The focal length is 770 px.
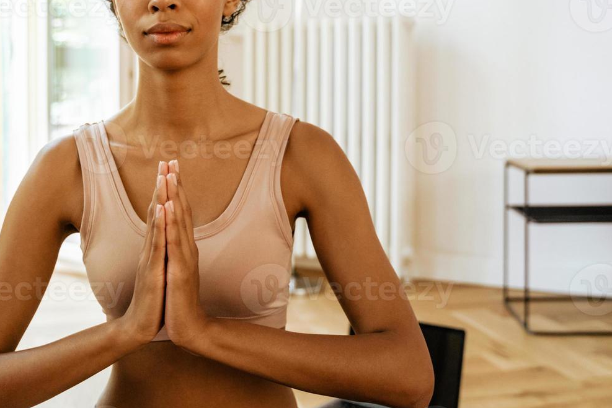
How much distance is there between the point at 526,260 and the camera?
2919 millimetres

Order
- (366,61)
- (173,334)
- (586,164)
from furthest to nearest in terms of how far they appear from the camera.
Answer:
(366,61) > (586,164) > (173,334)

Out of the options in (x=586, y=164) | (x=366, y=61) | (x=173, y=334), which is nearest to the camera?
(x=173, y=334)

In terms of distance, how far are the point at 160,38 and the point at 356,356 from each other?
1.33 feet

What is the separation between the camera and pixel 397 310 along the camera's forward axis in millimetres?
882

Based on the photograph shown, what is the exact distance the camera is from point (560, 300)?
131 inches

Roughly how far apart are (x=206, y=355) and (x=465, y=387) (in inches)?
64.0

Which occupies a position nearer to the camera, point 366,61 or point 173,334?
point 173,334

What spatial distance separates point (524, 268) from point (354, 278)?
2566 mm

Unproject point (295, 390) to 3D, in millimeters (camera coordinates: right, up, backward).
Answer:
(-31, -544, -2277)

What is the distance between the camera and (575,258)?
11.2ft

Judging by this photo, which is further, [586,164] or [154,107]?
[586,164]

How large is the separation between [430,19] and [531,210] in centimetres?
115

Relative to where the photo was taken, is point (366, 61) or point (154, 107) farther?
point (366, 61)

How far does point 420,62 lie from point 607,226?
1117mm

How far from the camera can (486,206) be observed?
357 centimetres

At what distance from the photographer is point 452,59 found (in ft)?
11.7

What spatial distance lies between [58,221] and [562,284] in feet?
9.59

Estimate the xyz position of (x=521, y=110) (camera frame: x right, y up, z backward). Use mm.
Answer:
(969, 422, -3439)

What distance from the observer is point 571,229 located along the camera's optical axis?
3407 millimetres

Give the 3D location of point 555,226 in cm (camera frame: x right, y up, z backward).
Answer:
(111, -10, -345)

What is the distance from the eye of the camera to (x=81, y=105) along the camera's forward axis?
155 inches

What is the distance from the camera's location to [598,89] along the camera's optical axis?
328 centimetres
